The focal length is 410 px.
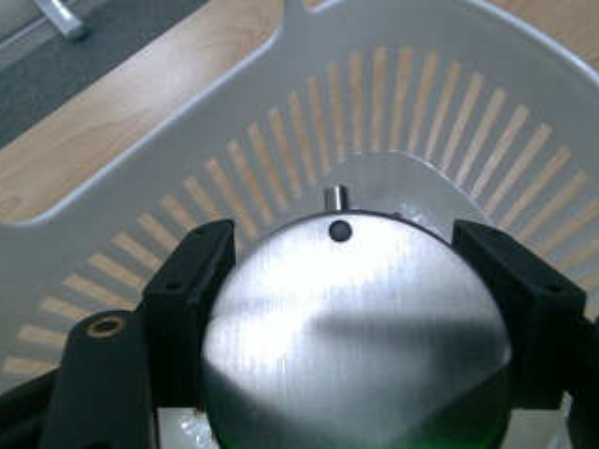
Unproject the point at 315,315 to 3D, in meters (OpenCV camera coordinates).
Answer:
(0.002, 0.014, 0.062)

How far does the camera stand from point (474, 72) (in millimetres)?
115

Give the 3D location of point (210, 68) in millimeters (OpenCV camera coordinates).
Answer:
(-54, -96, 250)

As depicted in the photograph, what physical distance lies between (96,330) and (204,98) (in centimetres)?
6.1

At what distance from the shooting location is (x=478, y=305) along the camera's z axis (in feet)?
0.200

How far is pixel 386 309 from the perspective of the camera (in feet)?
0.201

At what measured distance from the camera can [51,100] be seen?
1.166m

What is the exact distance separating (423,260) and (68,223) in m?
0.081

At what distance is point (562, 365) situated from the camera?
0.226 feet

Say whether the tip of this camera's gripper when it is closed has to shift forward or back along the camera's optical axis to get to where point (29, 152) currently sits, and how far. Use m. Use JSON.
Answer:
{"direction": "forward", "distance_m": 0.128}

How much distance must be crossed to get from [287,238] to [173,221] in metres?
0.053

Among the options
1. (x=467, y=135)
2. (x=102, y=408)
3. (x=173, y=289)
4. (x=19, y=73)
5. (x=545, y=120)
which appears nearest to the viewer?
(x=102, y=408)

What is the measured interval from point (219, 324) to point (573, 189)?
92 mm

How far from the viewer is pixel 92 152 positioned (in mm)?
234

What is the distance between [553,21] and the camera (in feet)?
0.752

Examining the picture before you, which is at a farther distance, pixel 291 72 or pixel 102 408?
pixel 291 72

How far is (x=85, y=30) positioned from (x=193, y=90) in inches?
50.22

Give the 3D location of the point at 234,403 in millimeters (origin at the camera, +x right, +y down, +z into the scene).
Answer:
(-9, 26, 59)

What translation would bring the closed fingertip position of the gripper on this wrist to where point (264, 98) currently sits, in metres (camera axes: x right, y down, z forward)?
(-0.022, -0.043, 0.003)

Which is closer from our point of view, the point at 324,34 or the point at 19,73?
the point at 324,34

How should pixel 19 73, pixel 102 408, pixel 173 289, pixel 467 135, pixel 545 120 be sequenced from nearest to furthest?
1. pixel 102 408
2. pixel 173 289
3. pixel 545 120
4. pixel 467 135
5. pixel 19 73

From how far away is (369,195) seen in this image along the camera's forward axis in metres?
0.185

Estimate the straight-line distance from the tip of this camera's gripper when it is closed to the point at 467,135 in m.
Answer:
0.063

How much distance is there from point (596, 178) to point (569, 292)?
0.045 meters

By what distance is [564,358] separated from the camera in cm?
6.9

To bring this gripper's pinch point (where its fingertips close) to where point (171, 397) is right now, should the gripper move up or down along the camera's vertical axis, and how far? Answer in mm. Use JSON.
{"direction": "down", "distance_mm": 22}

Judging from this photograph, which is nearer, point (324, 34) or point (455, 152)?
point (324, 34)
